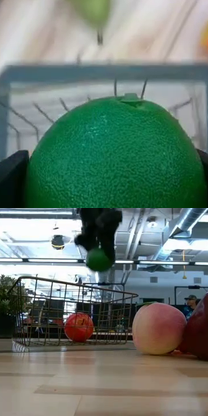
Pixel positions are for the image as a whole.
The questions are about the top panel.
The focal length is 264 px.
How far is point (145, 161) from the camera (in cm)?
7.6
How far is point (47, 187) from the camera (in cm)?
8.0
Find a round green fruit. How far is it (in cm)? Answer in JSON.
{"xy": [114, 170], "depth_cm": 7.5}
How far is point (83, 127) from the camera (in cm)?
8.4
